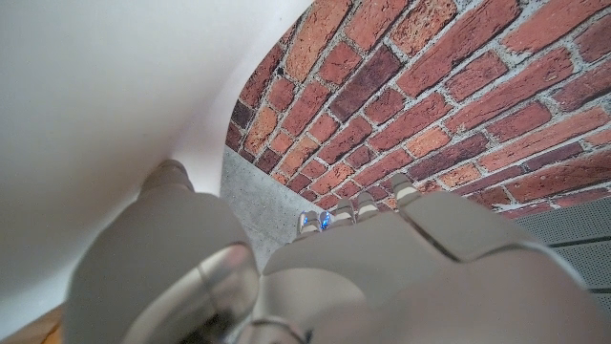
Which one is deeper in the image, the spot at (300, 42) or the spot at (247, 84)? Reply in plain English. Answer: The spot at (247, 84) is further away.
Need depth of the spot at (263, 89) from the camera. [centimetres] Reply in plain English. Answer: Estimated at 54.4 centimetres.
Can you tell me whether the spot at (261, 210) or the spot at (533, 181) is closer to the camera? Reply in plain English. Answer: The nearer one is the spot at (533, 181).
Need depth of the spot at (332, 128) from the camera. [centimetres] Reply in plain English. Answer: Looks like 57.0 centimetres.
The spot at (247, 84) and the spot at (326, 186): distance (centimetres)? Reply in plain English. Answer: That's roughly 40.2 centimetres.
